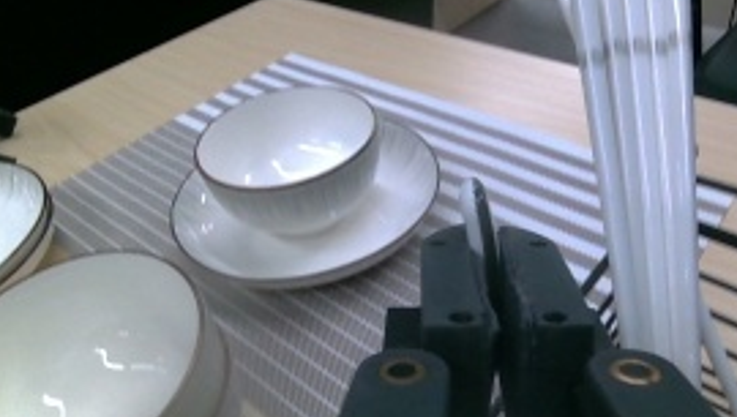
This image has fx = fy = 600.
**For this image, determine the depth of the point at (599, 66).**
18.9 centimetres

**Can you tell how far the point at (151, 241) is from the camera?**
44.0 centimetres

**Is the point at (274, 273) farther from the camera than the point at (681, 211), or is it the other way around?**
the point at (274, 273)

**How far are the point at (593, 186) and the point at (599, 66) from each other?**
24.0 centimetres

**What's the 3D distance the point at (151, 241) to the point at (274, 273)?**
11.5 centimetres

